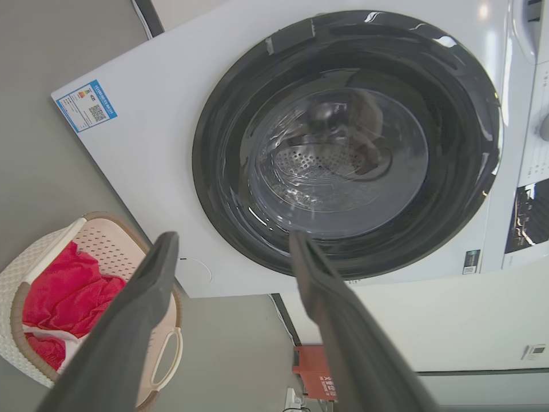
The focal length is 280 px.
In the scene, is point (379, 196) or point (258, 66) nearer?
point (258, 66)

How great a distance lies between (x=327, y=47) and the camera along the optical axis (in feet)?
1.236

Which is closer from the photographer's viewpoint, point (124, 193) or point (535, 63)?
point (535, 63)

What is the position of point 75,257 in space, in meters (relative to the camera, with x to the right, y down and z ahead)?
(-0.349, 0.091, 0.449)

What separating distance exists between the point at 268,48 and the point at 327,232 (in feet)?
1.225

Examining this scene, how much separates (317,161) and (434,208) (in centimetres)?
22.0

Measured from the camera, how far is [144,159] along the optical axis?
0.528m

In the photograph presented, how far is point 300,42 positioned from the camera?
36.9 cm

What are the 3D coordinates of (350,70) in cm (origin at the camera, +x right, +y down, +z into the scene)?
(10.5, -19.0, 40.7)

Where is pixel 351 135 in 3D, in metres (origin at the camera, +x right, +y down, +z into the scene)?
(0.133, -0.124, 0.517)

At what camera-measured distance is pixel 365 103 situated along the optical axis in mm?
466

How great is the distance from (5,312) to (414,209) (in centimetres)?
63.7

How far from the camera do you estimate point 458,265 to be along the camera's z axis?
62.0cm

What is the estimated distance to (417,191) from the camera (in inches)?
21.40

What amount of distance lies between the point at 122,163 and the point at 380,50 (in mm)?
490

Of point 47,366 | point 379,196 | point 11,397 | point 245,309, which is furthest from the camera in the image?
point 245,309

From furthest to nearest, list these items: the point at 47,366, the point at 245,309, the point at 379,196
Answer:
the point at 245,309, the point at 379,196, the point at 47,366

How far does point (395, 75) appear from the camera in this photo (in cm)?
40.6

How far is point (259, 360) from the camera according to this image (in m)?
1.125

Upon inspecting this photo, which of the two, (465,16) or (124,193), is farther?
(124,193)

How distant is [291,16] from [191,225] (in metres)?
0.441

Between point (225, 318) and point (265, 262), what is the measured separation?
450 millimetres

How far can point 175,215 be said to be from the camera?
0.603m
